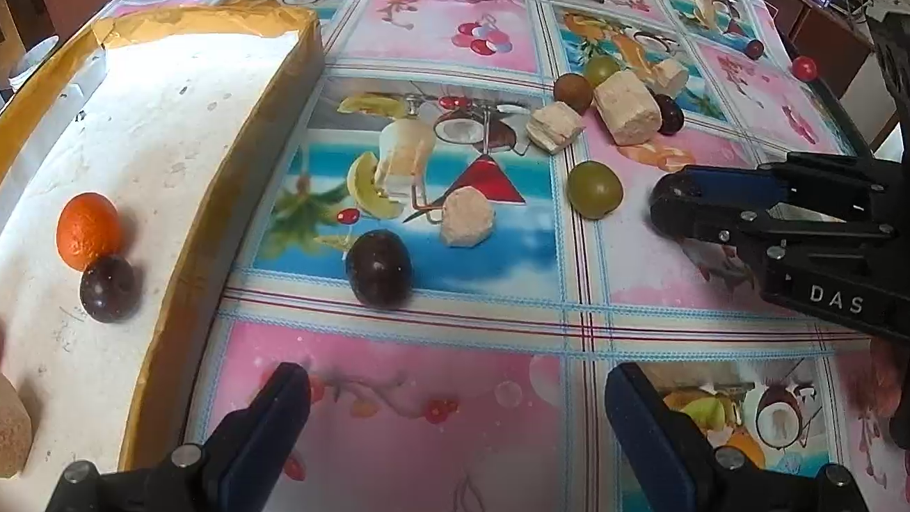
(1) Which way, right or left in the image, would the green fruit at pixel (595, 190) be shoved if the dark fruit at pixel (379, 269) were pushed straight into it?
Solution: Right.
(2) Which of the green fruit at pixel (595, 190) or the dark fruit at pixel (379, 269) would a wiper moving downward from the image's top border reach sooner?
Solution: The green fruit.
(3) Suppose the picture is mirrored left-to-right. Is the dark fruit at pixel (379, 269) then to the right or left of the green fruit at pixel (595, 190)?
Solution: Right.
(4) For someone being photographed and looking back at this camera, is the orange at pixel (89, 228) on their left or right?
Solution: Right.
